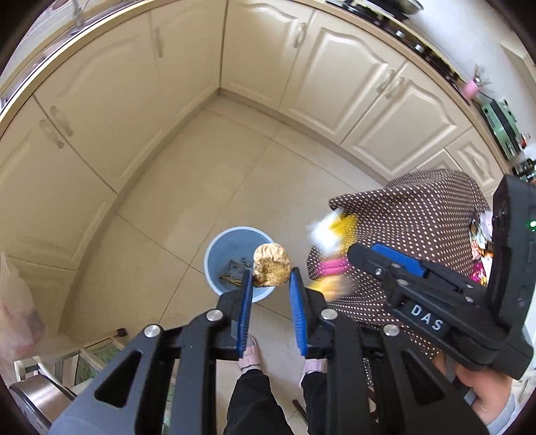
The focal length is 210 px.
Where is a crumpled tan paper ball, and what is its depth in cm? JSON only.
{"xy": [271, 269], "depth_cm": 11.2}
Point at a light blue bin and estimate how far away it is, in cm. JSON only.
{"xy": [235, 254], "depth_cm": 78.3}
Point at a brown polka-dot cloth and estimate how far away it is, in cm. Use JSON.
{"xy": [419, 228], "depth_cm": 29.7}
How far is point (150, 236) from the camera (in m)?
0.801
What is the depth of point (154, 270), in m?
0.766
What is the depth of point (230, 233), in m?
0.646
